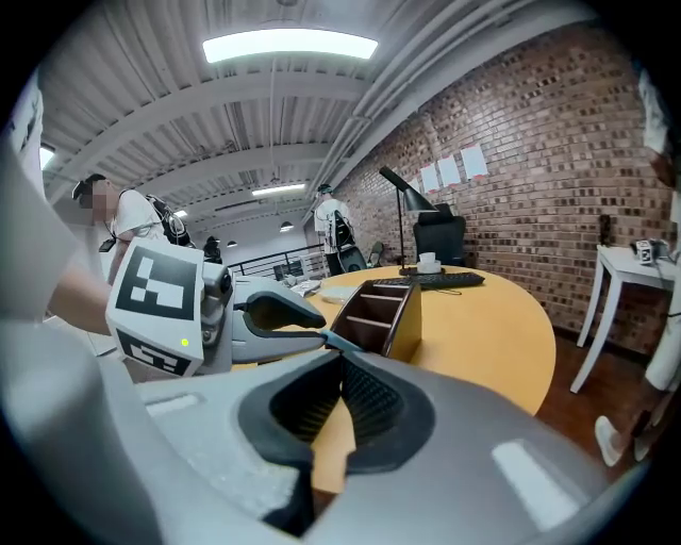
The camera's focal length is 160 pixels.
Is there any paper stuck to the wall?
Yes, there is.

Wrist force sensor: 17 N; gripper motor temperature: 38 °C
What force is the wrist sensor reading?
The wrist force sensor reads 17 N.

Tell me how far into the scene the organizer at pixel (405, 310) sits, measured from the camera. Measure in m. Just the number.
0.21

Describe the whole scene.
A gripper reaches over a yellow table in a large room with a brick wall and a metal ceiling with long lights. On the table are a brown compartmented holder, a black keyboard and a black desk lamp, and a second gripper with a marker cube is on the left. People stand in the background and at the edges, and a small white table is on the right.

Give an estimate of the distance between the spot at (248, 243) and the organizer at pixel (405, 310). Measure in m. Just the number.
5.63

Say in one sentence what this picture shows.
It shows a wide, round view from a gripper working at a table indoors, with other people around the room.

